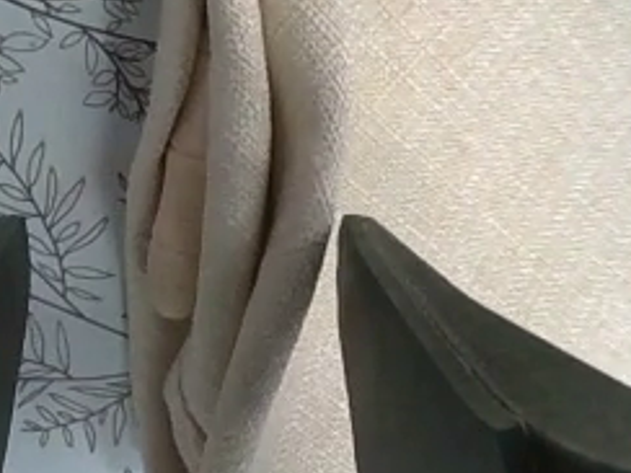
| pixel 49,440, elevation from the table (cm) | 0.0 |
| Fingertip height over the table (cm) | 2.9 |
